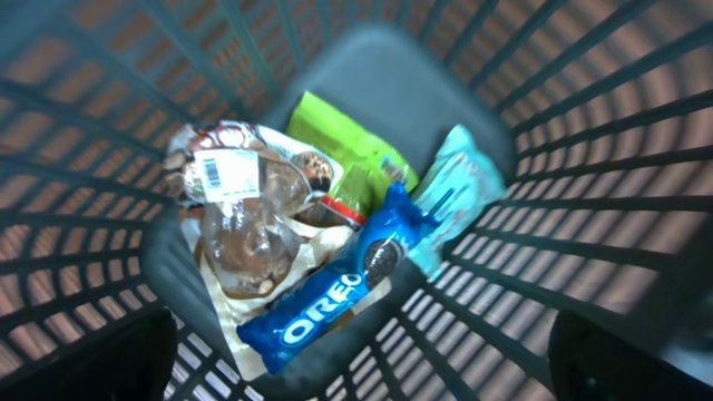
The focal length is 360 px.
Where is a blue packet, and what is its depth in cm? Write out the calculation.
Pixel: (279, 333)
Edges: (257, 352), (415, 206)
Apparent size = sqrt((415 - 257)^2 + (352 - 206)^2) = 215 px
Real size: about 17.7 cm
Depth = focal length * real size / apparent size = 360 * 17.7 / 215 = 29.6 cm
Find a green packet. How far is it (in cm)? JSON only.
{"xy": [323, 127], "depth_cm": 34.6}
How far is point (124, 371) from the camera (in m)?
0.08
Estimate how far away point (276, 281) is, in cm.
30.7
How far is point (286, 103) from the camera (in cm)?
36.7
